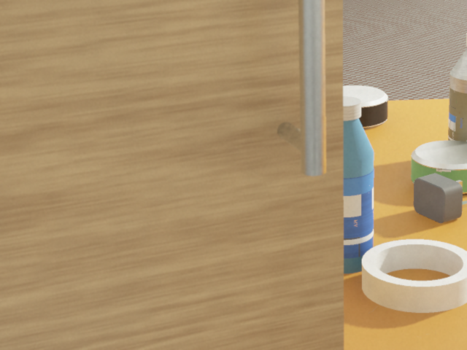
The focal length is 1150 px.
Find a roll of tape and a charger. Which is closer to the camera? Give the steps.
Roll of tape: pixel (415, 291), depth ≈ 94.7 cm
Charger: pixel (438, 197), depth ≈ 112.0 cm
Compare the depths: 94.7 < 112.0
Closer: roll of tape
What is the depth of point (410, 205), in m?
1.174
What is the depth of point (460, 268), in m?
1.000
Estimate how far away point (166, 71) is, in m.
0.489
